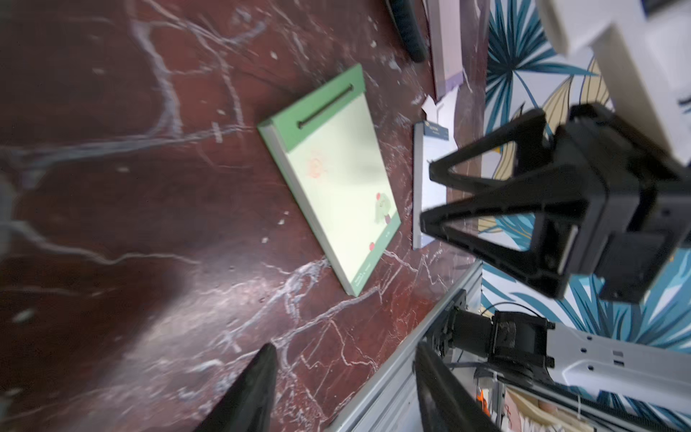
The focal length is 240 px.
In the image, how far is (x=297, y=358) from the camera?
17.4 centimetres

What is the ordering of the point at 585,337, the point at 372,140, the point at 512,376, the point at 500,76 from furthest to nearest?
the point at 500,76
the point at 512,376
the point at 585,337
the point at 372,140

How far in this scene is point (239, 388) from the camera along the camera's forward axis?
2.77 inches

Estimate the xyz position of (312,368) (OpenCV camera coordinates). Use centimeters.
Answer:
(-2.5, 11.1, 18.7)

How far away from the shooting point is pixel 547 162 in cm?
16.6

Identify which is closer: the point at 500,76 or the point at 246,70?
the point at 246,70

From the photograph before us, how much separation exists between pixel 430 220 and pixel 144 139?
0.490 ft

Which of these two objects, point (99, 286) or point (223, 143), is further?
point (223, 143)

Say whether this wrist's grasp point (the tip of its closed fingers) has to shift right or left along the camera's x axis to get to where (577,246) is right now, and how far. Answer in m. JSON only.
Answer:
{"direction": "right", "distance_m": 0.105}

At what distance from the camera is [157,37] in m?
0.10

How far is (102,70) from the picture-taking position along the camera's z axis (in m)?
0.09

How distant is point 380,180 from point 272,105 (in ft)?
0.36

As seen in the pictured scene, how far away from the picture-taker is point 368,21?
0.21 meters

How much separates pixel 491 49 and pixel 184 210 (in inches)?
31.40

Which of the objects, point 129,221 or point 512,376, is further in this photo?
point 512,376

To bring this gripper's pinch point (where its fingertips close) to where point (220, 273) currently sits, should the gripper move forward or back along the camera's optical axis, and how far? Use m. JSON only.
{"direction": "forward", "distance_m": 0.033}

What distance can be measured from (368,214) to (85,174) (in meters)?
0.17

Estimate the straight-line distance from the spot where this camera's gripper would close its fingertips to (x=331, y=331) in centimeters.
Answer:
11.5

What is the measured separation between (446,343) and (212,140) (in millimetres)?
438

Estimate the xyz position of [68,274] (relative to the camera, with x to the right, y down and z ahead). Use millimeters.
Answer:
(-99, 20, 87)

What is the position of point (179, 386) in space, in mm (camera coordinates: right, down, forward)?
(-80, 77, 116)

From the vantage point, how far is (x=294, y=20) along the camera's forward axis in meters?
0.15

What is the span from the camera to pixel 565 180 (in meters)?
0.11

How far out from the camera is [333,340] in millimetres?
205

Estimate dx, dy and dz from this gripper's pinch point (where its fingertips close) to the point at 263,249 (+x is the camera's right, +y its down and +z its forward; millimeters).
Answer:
(-49, -31, 52)

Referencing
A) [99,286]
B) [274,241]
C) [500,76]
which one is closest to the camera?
[99,286]

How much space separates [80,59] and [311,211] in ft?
0.38
